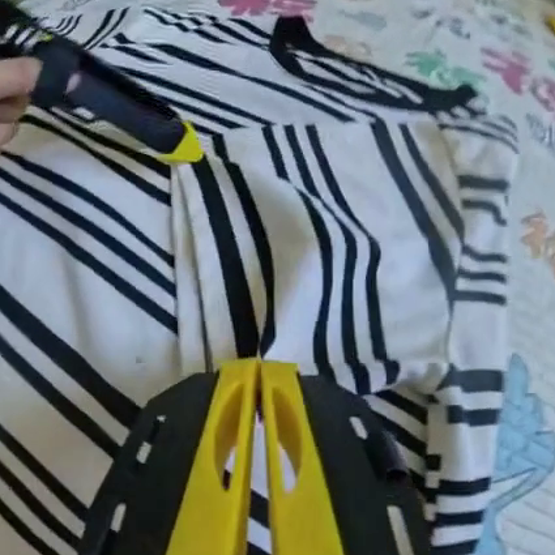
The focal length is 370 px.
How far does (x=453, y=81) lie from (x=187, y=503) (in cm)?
52.5

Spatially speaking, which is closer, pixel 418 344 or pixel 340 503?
pixel 340 503

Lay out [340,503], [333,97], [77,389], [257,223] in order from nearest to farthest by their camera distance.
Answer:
[340,503] → [77,389] → [257,223] → [333,97]

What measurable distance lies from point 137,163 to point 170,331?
0.478ft

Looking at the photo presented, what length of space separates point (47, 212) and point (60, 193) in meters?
0.018

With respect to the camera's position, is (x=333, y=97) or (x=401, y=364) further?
(x=333, y=97)

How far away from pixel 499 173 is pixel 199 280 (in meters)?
0.300

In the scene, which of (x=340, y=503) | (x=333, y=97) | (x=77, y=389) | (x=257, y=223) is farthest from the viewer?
(x=333, y=97)

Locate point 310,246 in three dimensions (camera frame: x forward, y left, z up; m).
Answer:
(0.238, -0.021, 0.021)

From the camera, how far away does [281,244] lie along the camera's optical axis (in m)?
0.241

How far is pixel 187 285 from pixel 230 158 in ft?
0.372

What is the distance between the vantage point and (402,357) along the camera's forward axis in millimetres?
213

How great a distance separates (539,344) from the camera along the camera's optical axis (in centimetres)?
24.0

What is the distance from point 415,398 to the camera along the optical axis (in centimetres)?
20.4

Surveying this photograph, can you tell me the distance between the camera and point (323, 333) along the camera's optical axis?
8.46 inches

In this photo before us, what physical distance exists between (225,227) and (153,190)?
0.066 m

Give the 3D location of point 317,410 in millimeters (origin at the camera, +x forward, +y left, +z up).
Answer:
(91, -11, -34)

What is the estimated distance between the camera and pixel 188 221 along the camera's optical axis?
9.85 inches

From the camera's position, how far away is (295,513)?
0.062m

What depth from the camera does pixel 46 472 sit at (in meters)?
0.163

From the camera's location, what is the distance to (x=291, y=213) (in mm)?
253

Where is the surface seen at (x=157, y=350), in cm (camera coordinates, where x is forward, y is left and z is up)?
(20.5, 7.1, -4.1)
